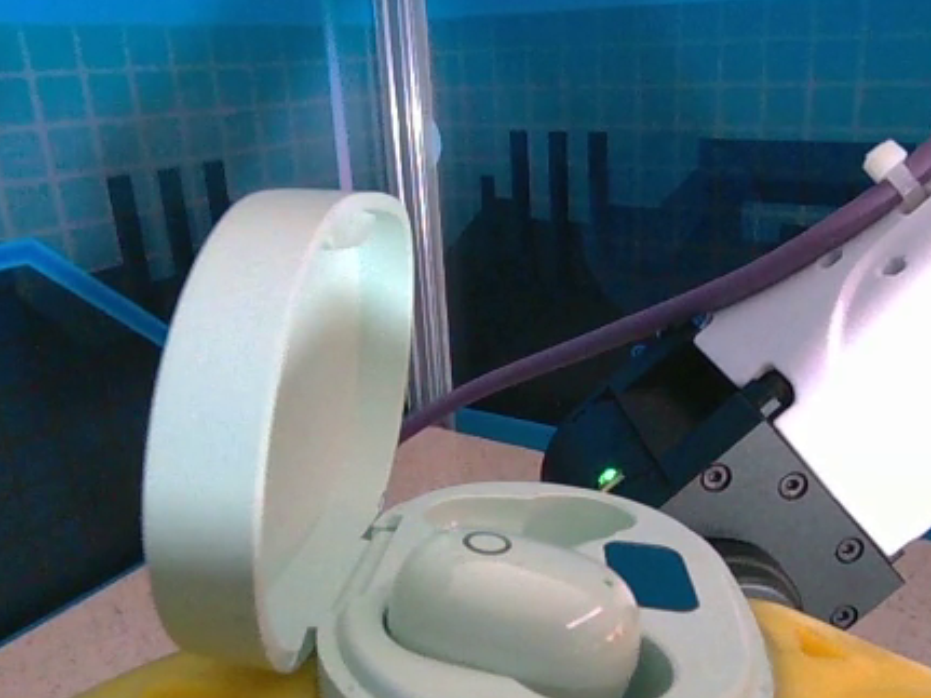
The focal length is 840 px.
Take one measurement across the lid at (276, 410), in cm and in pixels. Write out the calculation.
Real size ≈ 3.6 cm
Edges: (238, 662), (310, 190)
Apparent size = sqrt((310 - 238)^2 + (662 - 190)^2) = 477 px
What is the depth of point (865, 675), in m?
0.069
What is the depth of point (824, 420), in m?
0.175
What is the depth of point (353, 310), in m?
0.095
